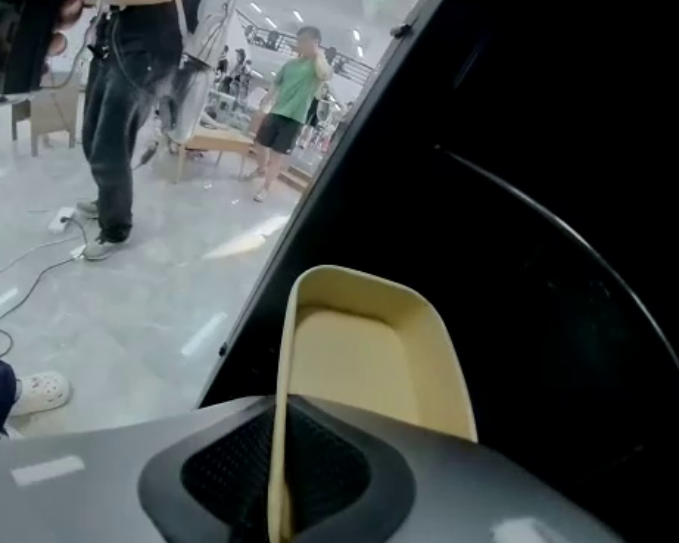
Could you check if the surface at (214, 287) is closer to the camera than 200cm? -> Yes
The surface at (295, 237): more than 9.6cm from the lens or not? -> Yes
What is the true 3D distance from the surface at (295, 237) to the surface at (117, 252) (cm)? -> 125.8cm
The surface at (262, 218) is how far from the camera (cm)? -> 196.1cm
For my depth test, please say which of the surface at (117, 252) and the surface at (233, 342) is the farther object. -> The surface at (117, 252)
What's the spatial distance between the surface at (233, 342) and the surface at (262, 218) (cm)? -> 188.7cm
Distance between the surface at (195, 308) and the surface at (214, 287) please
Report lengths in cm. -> 18.8cm
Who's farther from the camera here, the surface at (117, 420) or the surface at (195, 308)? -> The surface at (195, 308)
